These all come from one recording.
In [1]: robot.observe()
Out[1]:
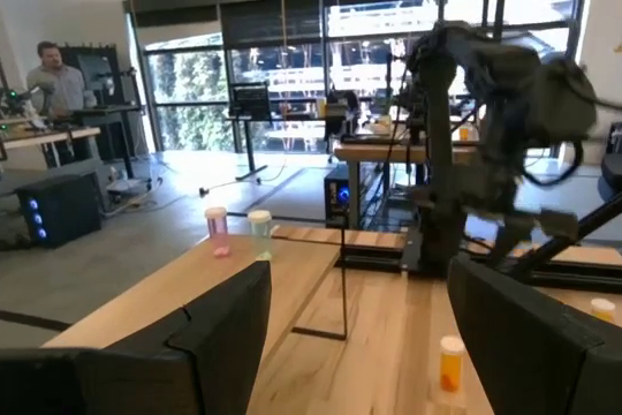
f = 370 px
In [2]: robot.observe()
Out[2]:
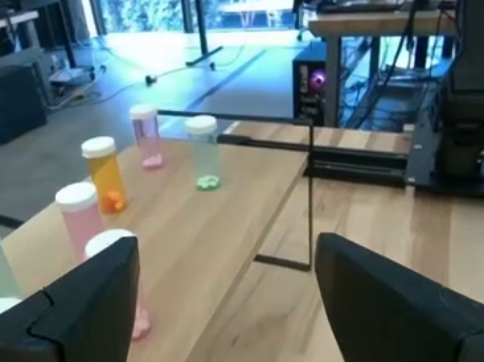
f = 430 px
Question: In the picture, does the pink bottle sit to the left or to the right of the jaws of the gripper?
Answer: left

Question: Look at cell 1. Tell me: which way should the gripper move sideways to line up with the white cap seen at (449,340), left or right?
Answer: right

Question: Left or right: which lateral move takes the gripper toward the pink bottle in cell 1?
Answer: left

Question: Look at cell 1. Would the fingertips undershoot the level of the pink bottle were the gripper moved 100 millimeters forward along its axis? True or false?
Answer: True

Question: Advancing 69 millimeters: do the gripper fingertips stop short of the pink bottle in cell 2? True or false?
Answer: True

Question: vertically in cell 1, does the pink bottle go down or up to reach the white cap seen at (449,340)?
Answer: down

